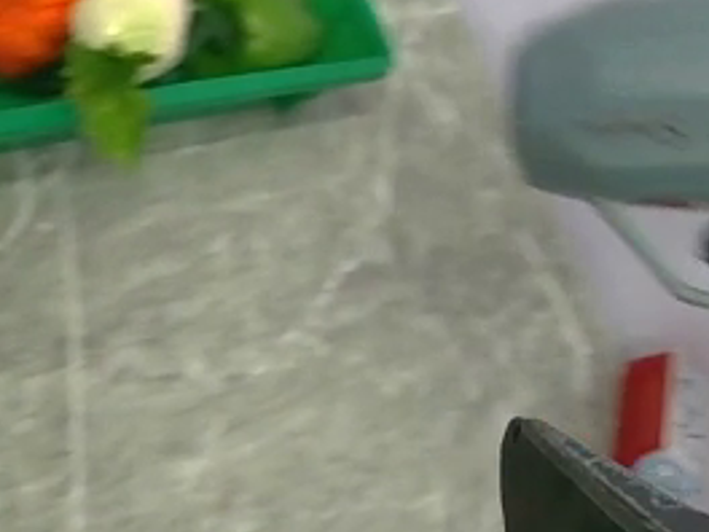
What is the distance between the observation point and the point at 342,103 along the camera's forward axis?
2.282ft

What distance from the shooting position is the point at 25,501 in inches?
18.28

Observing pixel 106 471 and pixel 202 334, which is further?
pixel 202 334

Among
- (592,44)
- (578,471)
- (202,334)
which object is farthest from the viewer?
(202,334)

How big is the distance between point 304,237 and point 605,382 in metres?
0.27

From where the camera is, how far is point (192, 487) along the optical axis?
0.52m

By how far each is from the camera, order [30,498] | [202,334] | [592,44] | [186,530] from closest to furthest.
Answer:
[592,44], [30,498], [186,530], [202,334]

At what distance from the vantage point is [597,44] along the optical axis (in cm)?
37.8

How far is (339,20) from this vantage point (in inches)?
25.78

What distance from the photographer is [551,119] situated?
385mm

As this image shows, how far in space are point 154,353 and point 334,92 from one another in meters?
0.24

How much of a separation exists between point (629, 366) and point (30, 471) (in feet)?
1.54

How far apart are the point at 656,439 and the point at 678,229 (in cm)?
15.8

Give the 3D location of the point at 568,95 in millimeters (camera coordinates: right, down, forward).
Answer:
(74, -59, 381)

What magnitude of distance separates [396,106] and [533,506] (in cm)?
61.1

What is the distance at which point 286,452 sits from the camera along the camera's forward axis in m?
0.57

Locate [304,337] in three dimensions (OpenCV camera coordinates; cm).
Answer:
(-2.9, 4.1, 60.5)

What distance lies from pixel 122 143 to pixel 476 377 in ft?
1.06

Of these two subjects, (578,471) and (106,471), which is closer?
(578,471)

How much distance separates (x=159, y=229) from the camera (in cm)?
56.7

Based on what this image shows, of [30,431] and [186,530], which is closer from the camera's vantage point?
[30,431]

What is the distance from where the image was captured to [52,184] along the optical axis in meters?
0.53

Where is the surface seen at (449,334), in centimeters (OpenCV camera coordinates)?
(6.0, 4.5, 68.4)
